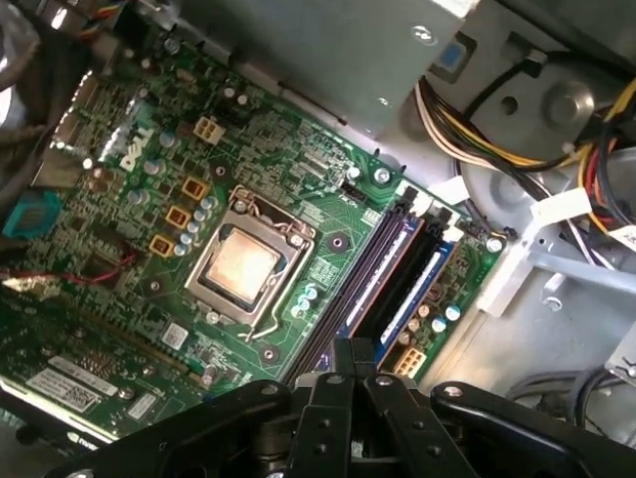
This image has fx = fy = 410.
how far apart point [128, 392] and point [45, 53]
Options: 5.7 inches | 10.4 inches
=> 5.7 inches
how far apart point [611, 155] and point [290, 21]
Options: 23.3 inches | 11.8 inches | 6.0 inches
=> 6.0 inches
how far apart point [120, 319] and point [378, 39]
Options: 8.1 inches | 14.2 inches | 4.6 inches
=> 8.1 inches
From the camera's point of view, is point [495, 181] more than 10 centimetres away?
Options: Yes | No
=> Yes
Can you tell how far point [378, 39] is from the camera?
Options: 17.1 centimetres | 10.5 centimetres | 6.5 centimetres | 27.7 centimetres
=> 10.5 centimetres
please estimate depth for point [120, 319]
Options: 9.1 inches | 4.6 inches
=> 9.1 inches
